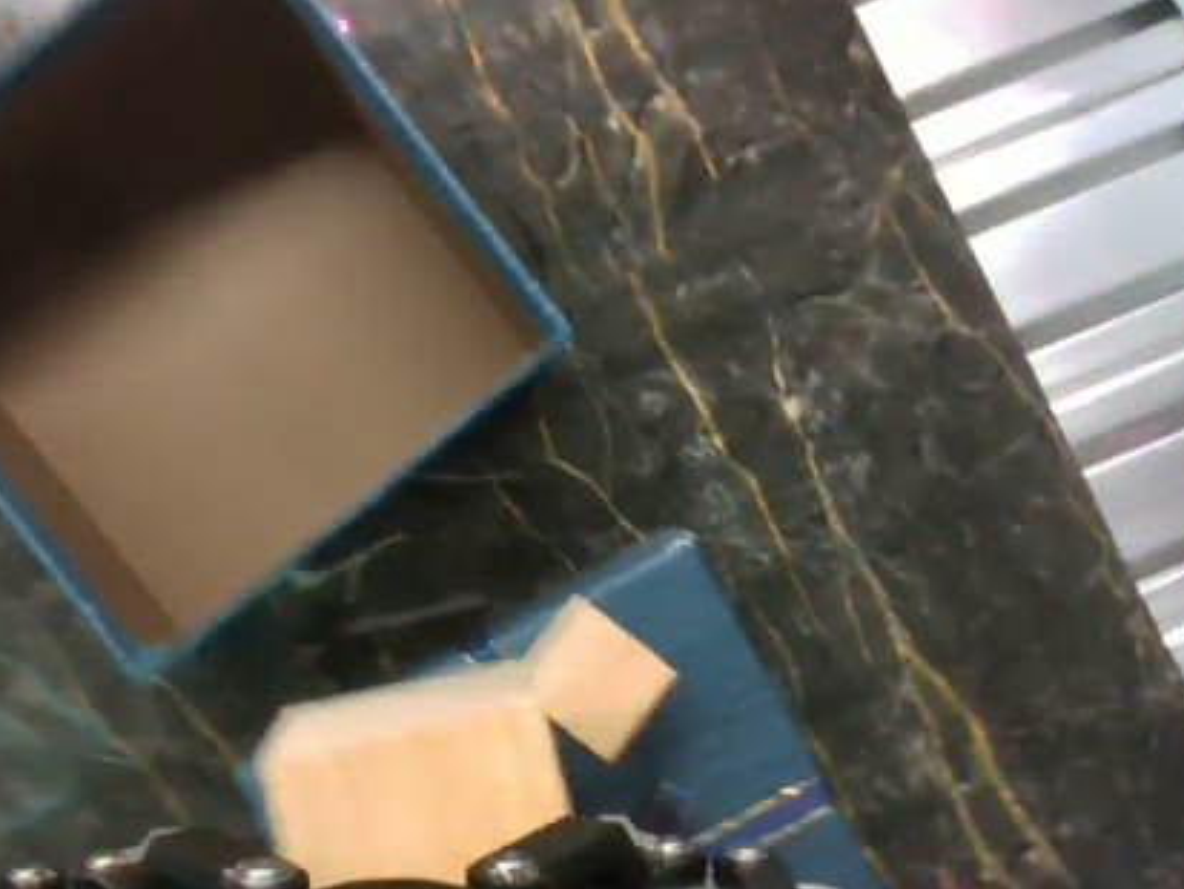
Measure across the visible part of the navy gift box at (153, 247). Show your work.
Real size ~ 17.4 cm
Edge pixels: (10, 66), (360, 509)
Apparent size = sqrt((360 - 10)**2 + (509 - 66)**2) = 565 px
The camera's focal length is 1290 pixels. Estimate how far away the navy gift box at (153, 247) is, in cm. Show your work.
Depth = focal length * real size / apparent size = 1290 * 17.4 / 565 = 39.7 cm
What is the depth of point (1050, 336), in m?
0.413
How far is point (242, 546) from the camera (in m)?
0.431
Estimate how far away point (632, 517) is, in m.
0.425
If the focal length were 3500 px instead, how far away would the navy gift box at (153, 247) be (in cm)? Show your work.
Depth = focal length * real size / apparent size = 3500 * 17.4 / 565 = 107.8 cm
